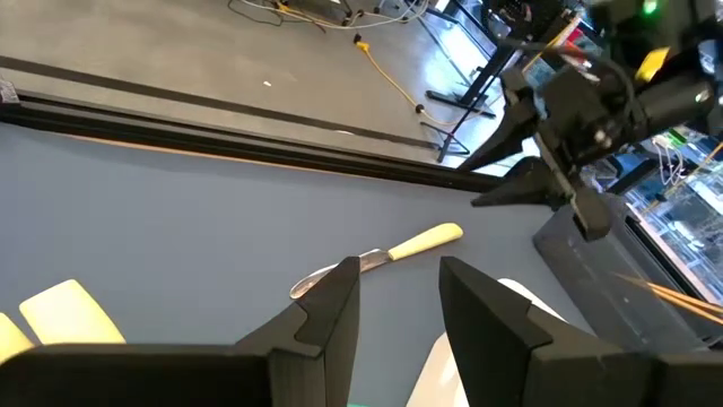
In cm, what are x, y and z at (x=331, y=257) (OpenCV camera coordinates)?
(-2.9, 4.3, 31.7)

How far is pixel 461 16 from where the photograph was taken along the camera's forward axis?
4.029 meters

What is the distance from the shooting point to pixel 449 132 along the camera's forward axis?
2.628 metres

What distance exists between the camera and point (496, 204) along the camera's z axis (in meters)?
0.358

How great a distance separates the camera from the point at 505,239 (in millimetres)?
458

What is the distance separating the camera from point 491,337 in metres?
0.071

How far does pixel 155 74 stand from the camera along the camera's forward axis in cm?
164.3

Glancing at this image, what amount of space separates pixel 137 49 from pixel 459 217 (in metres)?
1.884

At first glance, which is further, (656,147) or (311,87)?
(311,87)

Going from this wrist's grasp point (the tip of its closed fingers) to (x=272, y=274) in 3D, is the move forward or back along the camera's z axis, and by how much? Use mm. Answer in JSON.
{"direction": "forward", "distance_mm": 171}

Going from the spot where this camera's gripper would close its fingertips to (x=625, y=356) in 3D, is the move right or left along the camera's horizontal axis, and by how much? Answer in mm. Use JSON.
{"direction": "right", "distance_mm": 19}

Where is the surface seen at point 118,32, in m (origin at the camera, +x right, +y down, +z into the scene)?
(-1.177, -0.836, 1.724)

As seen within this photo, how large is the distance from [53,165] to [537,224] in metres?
0.536

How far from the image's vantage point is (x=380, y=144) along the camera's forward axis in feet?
6.958

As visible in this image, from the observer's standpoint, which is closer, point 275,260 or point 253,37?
point 275,260

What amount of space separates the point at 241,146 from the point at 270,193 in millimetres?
54

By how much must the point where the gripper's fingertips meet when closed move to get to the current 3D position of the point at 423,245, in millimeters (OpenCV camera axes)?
(48, 19, 261)

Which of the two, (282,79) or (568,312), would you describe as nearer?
(568,312)

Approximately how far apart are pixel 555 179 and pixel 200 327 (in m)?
0.306

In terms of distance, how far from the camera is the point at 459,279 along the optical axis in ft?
0.291

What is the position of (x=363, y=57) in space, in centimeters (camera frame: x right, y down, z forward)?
(-1.4, -116.2, 281.9)

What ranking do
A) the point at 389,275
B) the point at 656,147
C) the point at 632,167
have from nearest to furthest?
the point at 389,275
the point at 656,147
the point at 632,167

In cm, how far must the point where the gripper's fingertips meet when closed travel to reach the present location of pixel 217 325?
17.7

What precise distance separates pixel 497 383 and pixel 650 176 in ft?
7.675

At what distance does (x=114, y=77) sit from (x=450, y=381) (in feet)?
5.905

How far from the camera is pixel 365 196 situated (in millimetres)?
391

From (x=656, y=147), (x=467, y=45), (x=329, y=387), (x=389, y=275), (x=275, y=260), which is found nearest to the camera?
(x=329, y=387)
